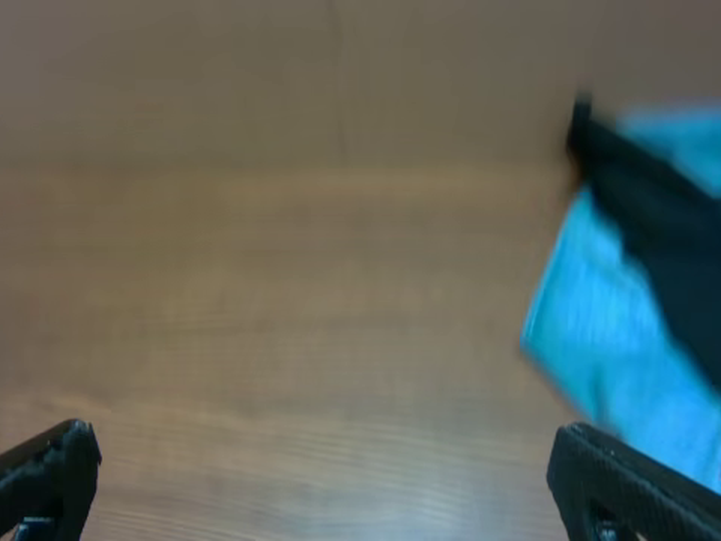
- Less than 50 inches from the camera: is that where point [627, 117] is?
- yes
- Less than 9 inches from the camera: is that where point [454, 50] is?
- no
- Less than 10 inches from the camera: is that where point [481, 347] is?
- no
- Less than 40 inches from the camera: is that where point [122, 265] is?
- yes
- Less than 10 inches from the camera: is that where point [265, 281] is?
- no
